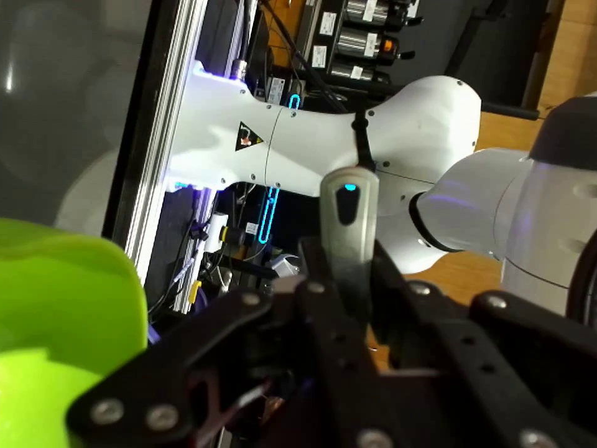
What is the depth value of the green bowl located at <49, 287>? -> ~173 millimeters
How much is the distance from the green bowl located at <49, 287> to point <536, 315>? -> ~167 millimeters
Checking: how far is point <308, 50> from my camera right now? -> ~2337 millimeters
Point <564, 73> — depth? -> ~2907 millimeters
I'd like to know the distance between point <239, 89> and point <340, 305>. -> ~548 millimeters
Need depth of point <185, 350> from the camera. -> ~97 millimeters
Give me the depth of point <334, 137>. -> ~599 millimeters
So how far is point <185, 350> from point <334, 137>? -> ~526 millimeters
